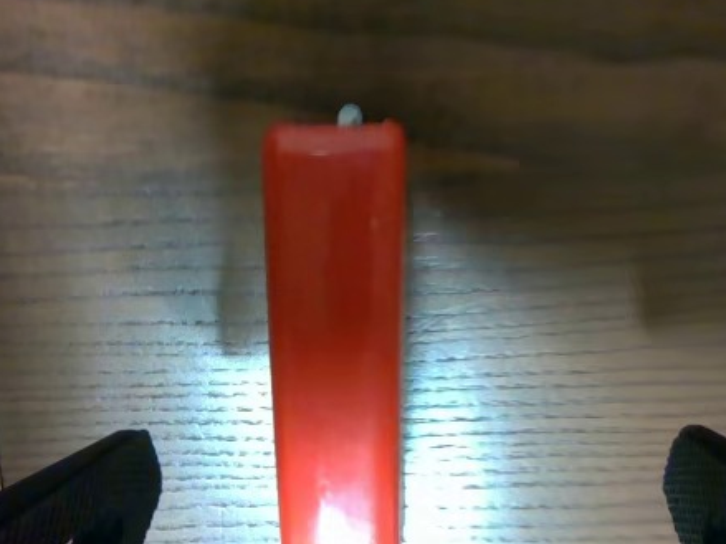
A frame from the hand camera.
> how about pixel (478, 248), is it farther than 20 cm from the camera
no
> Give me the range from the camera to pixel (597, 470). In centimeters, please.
12.5 cm
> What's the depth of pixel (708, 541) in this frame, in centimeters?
7.9 cm
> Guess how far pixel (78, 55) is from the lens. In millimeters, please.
110 mm
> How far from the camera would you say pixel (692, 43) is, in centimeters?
9.7 cm
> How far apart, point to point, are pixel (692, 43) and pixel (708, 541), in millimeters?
88 mm
